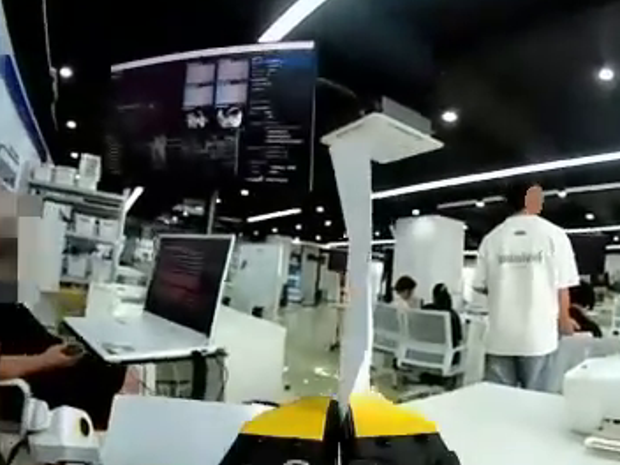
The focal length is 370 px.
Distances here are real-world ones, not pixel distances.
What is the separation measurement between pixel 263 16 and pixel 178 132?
6.637 feet

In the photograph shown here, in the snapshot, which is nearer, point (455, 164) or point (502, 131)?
point (502, 131)

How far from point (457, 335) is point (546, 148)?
94.25 inches

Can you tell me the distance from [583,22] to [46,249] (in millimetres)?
5474

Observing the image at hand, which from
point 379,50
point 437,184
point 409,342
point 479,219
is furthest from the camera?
point 479,219

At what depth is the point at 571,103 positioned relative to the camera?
260.7cm

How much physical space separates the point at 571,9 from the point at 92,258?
5.446 m

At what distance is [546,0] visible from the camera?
1657 millimetres

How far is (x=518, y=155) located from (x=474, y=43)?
211.1 centimetres

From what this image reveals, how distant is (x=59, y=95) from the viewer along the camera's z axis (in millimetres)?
3596

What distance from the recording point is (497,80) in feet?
8.690

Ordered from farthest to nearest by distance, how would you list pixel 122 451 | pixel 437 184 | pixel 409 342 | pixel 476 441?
pixel 437 184 → pixel 409 342 → pixel 476 441 → pixel 122 451

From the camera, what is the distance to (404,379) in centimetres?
367.9

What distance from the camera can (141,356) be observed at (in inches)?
24.26

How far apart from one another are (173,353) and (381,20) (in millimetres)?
2495

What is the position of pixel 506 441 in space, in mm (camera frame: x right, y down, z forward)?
(391, 430, 591)

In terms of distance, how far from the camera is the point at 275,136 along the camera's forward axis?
2.672 feet

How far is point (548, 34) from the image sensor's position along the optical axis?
1.943 m

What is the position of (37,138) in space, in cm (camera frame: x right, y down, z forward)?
(-346.3, -116.1, 365.2)

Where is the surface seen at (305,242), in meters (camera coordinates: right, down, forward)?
(-0.064, 0.139, 5.318)

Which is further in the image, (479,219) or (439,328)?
(479,219)

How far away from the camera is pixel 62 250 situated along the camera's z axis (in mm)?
3736

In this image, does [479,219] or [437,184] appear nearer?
[437,184]
